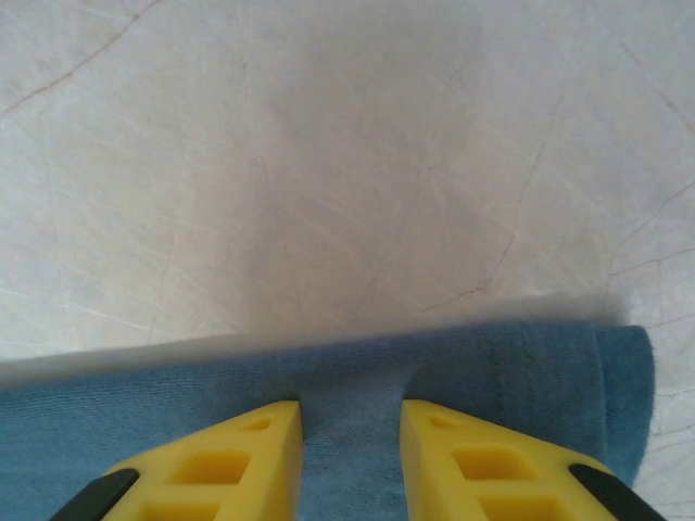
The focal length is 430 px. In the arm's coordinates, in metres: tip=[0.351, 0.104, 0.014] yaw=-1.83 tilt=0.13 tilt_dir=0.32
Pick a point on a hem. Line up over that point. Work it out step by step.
Hem: at (521, 369)
Spot straight below the gripper: (349, 422)
Gap right in the image ≈ 0.032 m
Gap up in the image ≈ 0.018 m
Image right, in the arm's axes = (cos(yaw), sin(yaw)) = (cos(-1.83), sin(-1.83)) = (-0.256, -0.967)
Image up, in the arm's axes = (-sin(yaw), cos(yaw)) = (0.967, -0.256)
Move = gap right × image right + gap up × image up = 0.032 × (-0.256, -0.967) + 0.018 × (0.967, -0.256) = (0.009, -0.036) m
New position = tip + move = (0.351, 0.104) + (0.009, -0.036) = (0.360, 0.068) m
Distance to move = √(0.009² + (-0.036)²) = 0.037 m
Already lined up (within 0.02 m)? 0.037 ≥ 0.02, so no
